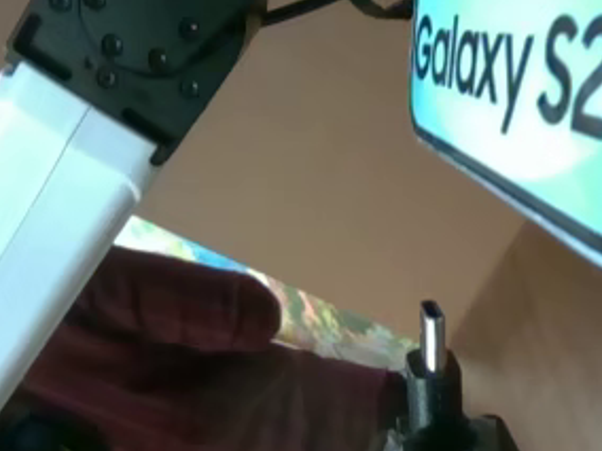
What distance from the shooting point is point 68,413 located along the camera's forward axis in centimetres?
37.2

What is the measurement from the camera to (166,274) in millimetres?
996

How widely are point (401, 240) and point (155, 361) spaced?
396 millimetres

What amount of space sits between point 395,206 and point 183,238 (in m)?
0.26

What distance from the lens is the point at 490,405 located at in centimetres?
72.9

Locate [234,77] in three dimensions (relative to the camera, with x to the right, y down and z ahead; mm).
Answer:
(-70, -167, 797)

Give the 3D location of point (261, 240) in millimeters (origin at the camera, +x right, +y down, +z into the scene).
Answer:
(-43, 18, 866)

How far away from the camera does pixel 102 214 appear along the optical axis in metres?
0.25

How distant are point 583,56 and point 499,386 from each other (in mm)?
731

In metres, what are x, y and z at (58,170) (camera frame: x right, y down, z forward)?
(-0.079, -0.018, 0.247)

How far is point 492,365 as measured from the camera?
0.76 meters

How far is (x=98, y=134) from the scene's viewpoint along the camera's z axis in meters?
0.24

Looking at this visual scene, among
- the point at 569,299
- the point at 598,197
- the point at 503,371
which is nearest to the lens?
the point at 598,197

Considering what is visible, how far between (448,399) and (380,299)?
802 millimetres

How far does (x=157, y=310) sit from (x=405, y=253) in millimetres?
359

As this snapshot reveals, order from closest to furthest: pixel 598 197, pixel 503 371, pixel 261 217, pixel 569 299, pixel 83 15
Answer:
pixel 598 197 → pixel 83 15 → pixel 569 299 → pixel 503 371 → pixel 261 217

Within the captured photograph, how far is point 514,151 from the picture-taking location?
62 millimetres

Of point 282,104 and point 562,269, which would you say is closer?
point 562,269

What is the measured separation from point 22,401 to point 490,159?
0.34 m

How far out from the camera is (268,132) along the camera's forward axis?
0.81 metres

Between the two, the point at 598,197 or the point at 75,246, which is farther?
the point at 75,246

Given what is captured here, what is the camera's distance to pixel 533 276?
0.75 meters

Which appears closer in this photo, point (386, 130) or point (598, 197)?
point (598, 197)
